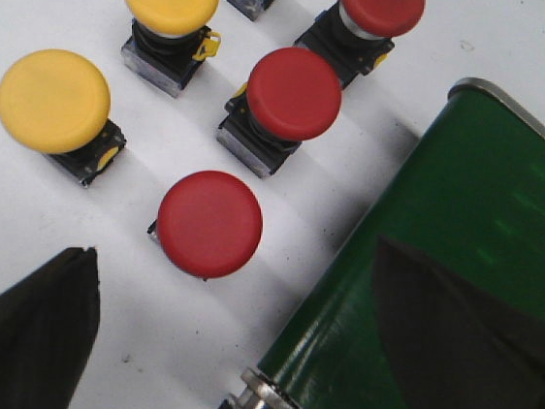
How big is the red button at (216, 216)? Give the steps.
Real size ~ 3.7 cm
Edges: (172, 261), (246, 187)
Apparent size = sqrt((246 - 172)**2 + (261 - 187)**2) = 105 px
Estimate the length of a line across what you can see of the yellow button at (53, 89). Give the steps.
Real size ~ 3.7 cm
Edges: (53, 49), (53, 152)
Apparent size = 152 - 49 = 103 px
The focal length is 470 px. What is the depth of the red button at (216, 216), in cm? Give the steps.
Depth = focal length * real size / apparent size = 470 * 3.7 / 105 = 16.6 cm
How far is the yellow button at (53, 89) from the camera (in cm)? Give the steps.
Depth = focal length * real size / apparent size = 470 * 3.7 / 103 = 16.9 cm
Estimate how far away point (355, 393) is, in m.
0.17
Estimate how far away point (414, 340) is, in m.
0.10
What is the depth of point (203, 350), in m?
0.23
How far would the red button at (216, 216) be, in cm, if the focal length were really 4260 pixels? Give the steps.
Depth = focal length * real size / apparent size = 4260 * 3.7 / 105 = 150.1 cm
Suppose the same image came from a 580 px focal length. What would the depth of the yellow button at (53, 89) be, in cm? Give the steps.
Depth = focal length * real size / apparent size = 580 * 3.7 / 103 = 20.8 cm
